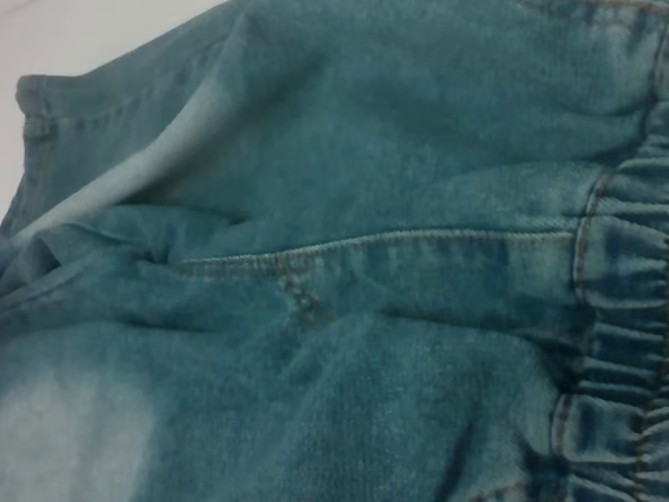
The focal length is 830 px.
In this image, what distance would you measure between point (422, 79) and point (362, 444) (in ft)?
0.453

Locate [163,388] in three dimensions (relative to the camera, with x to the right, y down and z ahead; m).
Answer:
(-0.074, 0.059, 0.365)

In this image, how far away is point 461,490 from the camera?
0.245 m

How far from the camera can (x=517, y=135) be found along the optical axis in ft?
0.925

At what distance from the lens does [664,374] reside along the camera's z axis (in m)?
0.219

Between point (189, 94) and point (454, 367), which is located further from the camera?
point (189, 94)

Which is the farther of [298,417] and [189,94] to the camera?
[189,94]

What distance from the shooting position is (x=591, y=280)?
24.2cm

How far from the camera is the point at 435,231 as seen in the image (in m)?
0.290

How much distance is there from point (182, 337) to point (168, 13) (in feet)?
0.881

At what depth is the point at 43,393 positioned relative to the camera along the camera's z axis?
0.429 m

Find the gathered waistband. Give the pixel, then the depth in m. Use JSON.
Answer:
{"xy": [665, 350], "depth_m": 0.222}

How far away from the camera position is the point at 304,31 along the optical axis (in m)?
0.361

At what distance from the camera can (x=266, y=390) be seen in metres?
0.321

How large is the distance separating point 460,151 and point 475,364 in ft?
0.267

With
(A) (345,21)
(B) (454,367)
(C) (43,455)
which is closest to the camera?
(B) (454,367)

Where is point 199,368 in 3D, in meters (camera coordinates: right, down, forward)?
(-0.057, 0.050, 0.352)

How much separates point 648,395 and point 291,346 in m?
0.143
